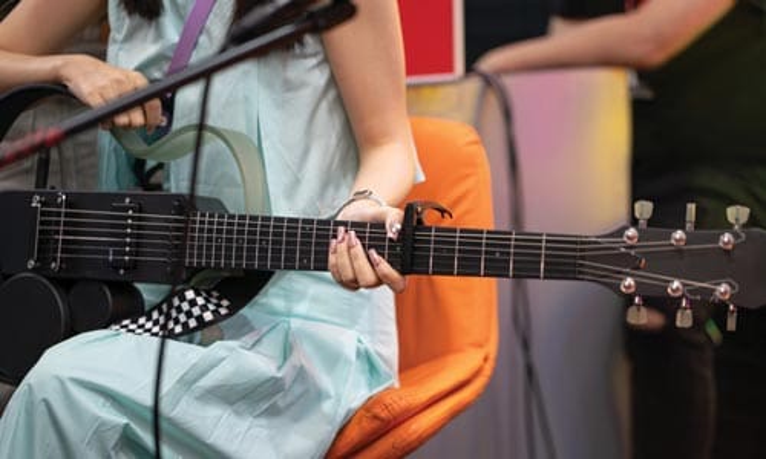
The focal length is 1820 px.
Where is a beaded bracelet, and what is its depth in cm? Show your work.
Location: (360, 198)
Edges: (333, 214), (382, 198)
Apparent span = √((382 − 333)² + (214 − 198)²) = 52 px
True span ≈ 6.4 cm
Distance from the camera = focal length × true span / apparent span = 1820 × 6.4 / 52 = 224.0 cm
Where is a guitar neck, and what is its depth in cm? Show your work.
Location: (399, 253)
Edges: (187, 237), (576, 256)
Apparent span = √((576 − 187)² + (256 − 237)²) = 389 px
True span ≈ 45.7 cm
Distance from the camera = focal length × true span / apparent span = 1820 × 45.7 / 389 = 213.8 cm
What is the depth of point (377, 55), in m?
2.29
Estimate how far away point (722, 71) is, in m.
2.41
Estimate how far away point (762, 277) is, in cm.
196.8
